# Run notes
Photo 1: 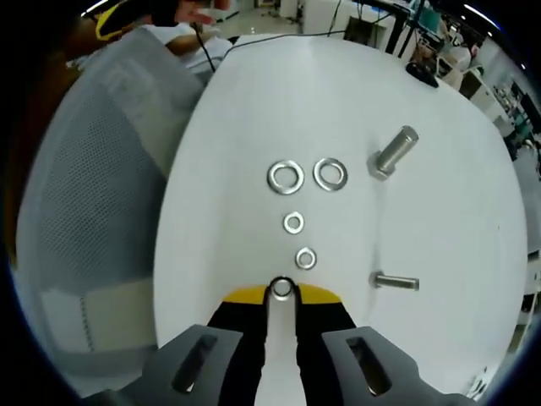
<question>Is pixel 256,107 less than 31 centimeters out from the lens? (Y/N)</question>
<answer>Y</answer>
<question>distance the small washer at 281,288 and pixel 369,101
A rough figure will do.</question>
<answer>~26 centimeters</answer>
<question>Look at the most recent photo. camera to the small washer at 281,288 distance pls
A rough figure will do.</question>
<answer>~14 centimeters</answer>
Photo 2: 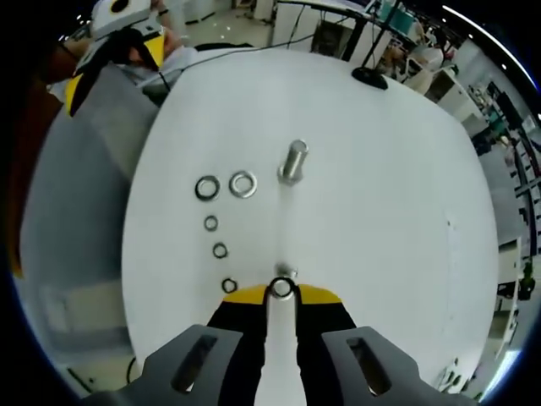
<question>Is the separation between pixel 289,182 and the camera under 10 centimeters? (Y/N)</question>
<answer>N</answer>
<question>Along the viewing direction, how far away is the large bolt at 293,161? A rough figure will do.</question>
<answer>~18 centimeters</answer>
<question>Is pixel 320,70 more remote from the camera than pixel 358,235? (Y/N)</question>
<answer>Y</answer>
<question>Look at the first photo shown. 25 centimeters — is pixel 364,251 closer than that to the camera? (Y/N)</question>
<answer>Y</answer>
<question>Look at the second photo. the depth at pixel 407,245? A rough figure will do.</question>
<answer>~22 centimeters</answer>
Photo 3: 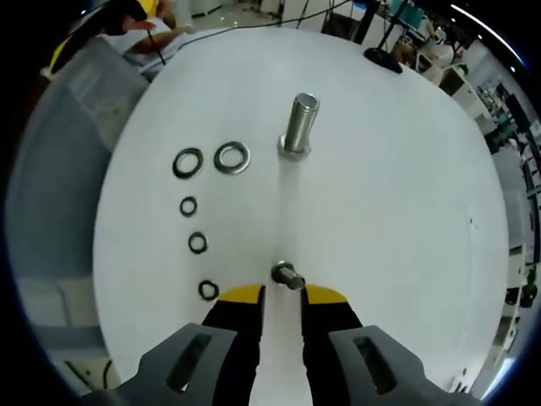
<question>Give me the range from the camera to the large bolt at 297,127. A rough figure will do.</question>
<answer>~13 centimeters</answer>
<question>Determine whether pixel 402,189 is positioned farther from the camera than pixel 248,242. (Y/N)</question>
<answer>Y</answer>
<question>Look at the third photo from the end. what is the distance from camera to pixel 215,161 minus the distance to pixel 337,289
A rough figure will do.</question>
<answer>~4 centimeters</answer>
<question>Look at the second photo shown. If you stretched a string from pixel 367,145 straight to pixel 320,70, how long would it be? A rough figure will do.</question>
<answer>~23 centimeters</answer>
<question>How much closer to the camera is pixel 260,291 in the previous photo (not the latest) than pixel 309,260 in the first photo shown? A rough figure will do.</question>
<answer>5 centimeters</answer>
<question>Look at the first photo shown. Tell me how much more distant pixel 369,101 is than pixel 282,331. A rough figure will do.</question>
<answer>~7 centimeters</answer>
